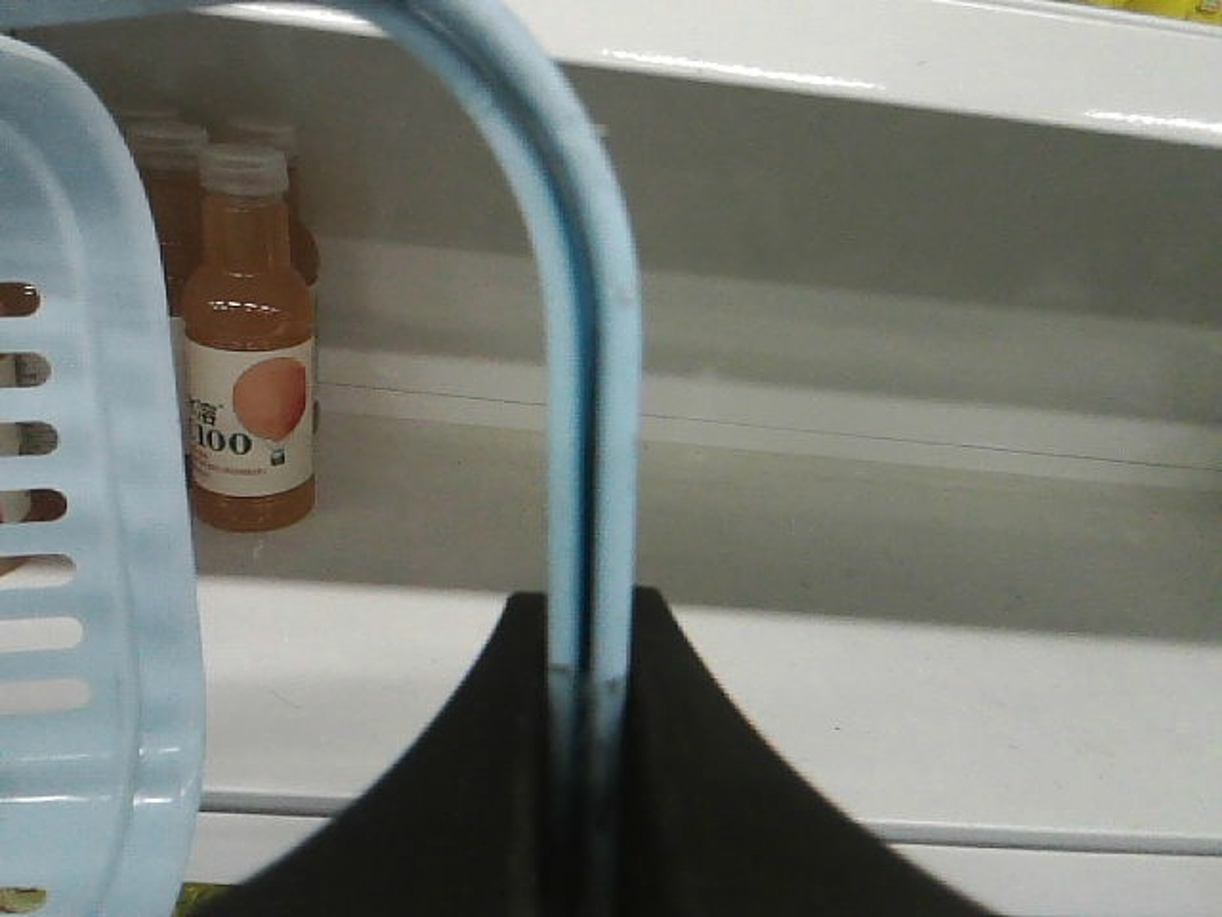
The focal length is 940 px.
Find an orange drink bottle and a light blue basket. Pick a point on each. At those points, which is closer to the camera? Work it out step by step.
Orange drink bottle: at (251, 344), depth ~ 44.5 cm
Light blue basket: at (86, 554), depth ~ 21.8 cm
Compare the depths: 21.8 < 44.5
Closer: light blue basket
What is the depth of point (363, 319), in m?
0.593
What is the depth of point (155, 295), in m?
0.209
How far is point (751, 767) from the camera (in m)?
0.075
